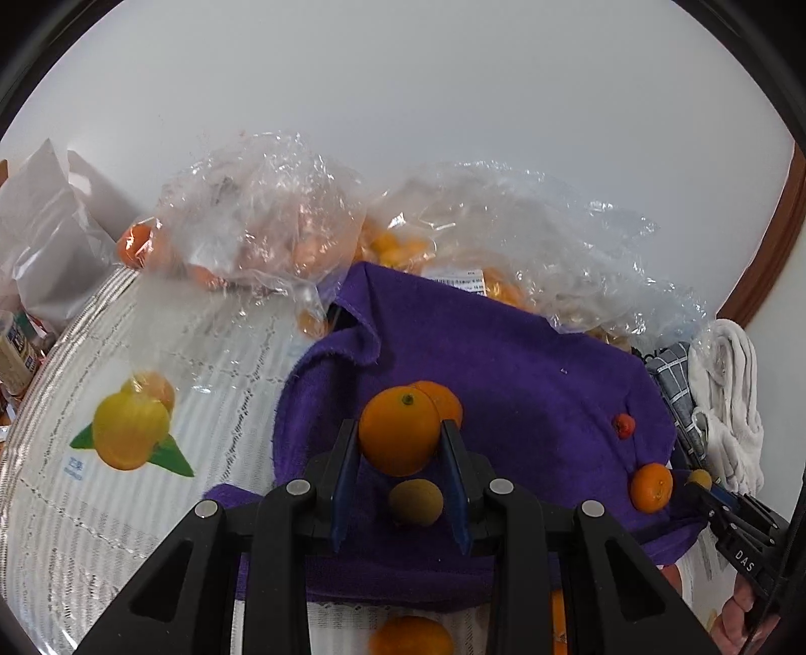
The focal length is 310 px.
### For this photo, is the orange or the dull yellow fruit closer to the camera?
the orange

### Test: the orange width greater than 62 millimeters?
no

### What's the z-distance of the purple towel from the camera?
about 250 millimeters

